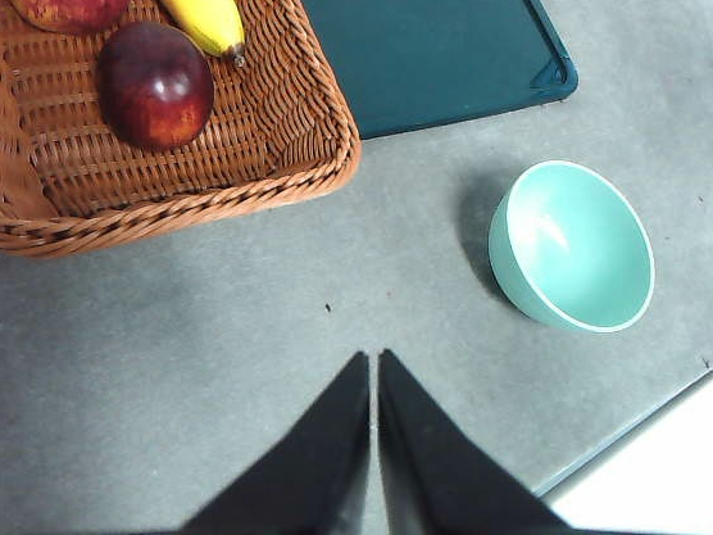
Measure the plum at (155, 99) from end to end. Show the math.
Actual size ≈ 6.6 cm
Opposite edges: (155, 22), (155, 150)
Size in pixels = 150 - 22 = 128 px
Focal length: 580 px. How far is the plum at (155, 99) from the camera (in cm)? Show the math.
Distance = focal length · actual size / size in pixels = 580 · 6.6 / 128 = 29.9 cm
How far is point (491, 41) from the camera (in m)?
0.510
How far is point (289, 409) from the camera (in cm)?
32.7
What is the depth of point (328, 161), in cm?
32.8
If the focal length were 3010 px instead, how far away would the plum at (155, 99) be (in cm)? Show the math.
Distance = focal length · actual size / size in pixels = 3010 · 6.6 / 128 = 155.2 cm
